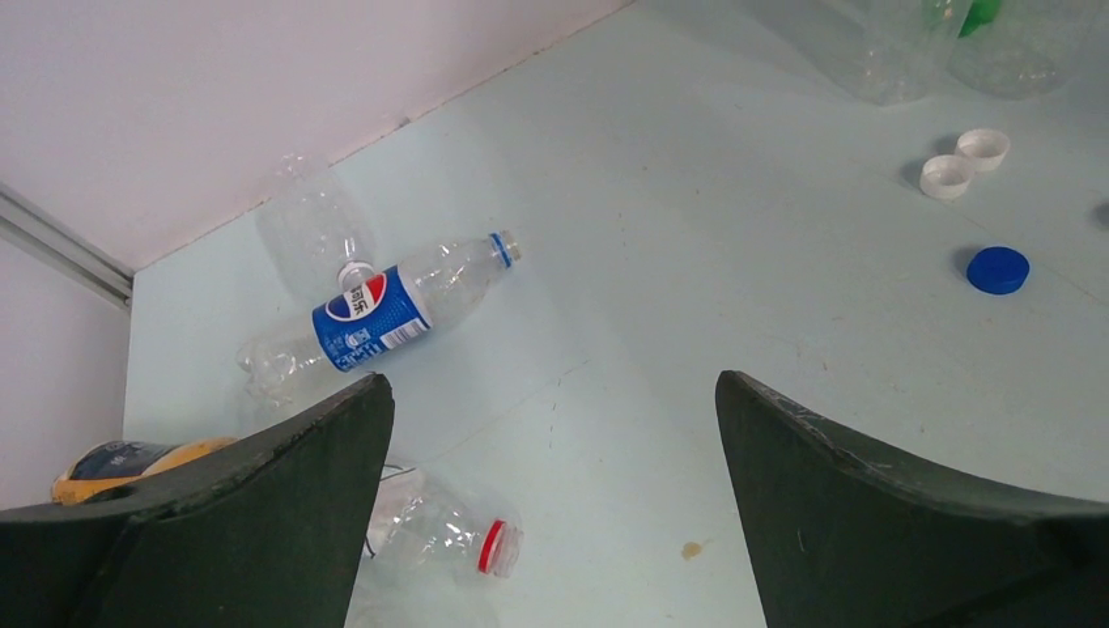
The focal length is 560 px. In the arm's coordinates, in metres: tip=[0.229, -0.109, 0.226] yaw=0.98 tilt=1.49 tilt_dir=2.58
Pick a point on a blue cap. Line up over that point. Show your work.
Blue cap: at (999, 267)
Spot straight below the gripper: (659, 553)
Error right in the picture ≈ 0.231 m
Error up in the picture ≈ 0.153 m
Picture right, in the arm's axes = (cos(yaw), sin(yaw)) = (cos(0.98), sin(0.98)) = (0.557, 0.830)
Picture up, in the arm's axes = (-sin(yaw), cos(yaw)) = (-0.830, 0.557)
Move = error right · picture right + error up · picture up = 0.231 · (0.557, 0.830) + 0.153 · (-0.830, 0.557) = (0.002, 0.277) m
Target = tip + move = (0.229, -0.109) + (0.002, 0.277) = (0.231, 0.168) m
Length of the move = √(0.002² + 0.277²) = 0.277 m
Already lined up (within 0.02 m)? 0.277 ≥ 0.02, so no
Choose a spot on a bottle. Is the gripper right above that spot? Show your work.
Bottle: at (425, 293)
Spot straight below the gripper: (659, 553)
Error right in the picture ≈ -0.154 m
Error up in the picture ≈ 0.190 m
Picture right, in the arm's axes = (cos(yaw), sin(yaw)) = (cos(0.98), sin(0.98)) = (0.557, 0.830)
Picture up, in the arm's axes = (-sin(yaw), cos(yaw)) = (-0.830, 0.557)
Move = error right · picture right + error up · picture up = -0.154 · (0.557, 0.830) + 0.190 · (-0.830, 0.557) = (-0.243, -0.022) m
Target = tip + move = (0.229, -0.109) + (-0.243, -0.022) = (-0.014, -0.131) m
Length of the move = √((-0.243)² + (-0.022)²) = 0.244 m
Lined up (within 0.02 m)? 0.244 ≥ 0.02, so no
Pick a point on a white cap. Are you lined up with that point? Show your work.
White cap: at (948, 169)
Spot straight below the gripper: (659, 553)
Error right in the picture ≈ 0.235 m
Error up in the picture ≈ 0.243 m
Picture right, in the arm's axes = (cos(yaw), sin(yaw)) = (cos(0.98), sin(0.98)) = (0.557, 0.830)
Picture up, in the arm's axes = (-sin(yaw), cos(yaw)) = (-0.830, 0.557)
Move = error right · picture right + error up · picture up = 0.235 · (0.557, 0.830) + 0.243 · (-0.830, 0.557) = (-0.071, 0.330) m
Target = tip + move = (0.229, -0.109) + (-0.071, 0.330) = (0.158, 0.221) m
Length of the move = √((-0.071)² + 0.330²) = 0.338 m
Lined up (within 0.02 m)? 0.338 ≥ 0.02, so no
